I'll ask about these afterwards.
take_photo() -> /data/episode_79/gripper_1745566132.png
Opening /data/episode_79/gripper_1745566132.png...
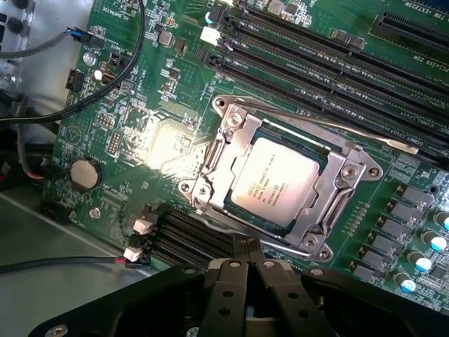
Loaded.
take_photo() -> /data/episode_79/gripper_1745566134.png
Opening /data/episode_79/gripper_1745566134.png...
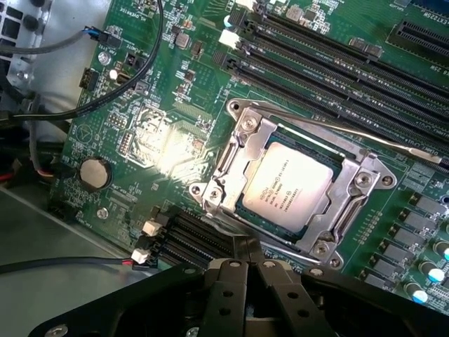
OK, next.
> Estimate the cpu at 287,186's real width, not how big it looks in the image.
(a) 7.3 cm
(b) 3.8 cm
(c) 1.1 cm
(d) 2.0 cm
b
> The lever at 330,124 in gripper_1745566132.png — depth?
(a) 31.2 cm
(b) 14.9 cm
b
